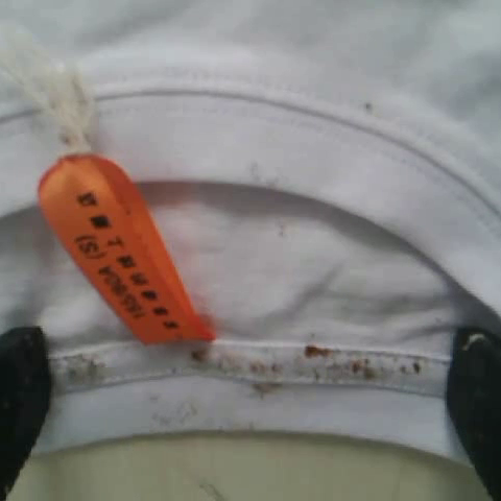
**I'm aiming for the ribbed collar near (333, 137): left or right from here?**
right

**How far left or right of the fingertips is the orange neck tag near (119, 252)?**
left: 27mm

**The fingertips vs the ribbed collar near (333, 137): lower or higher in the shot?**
lower

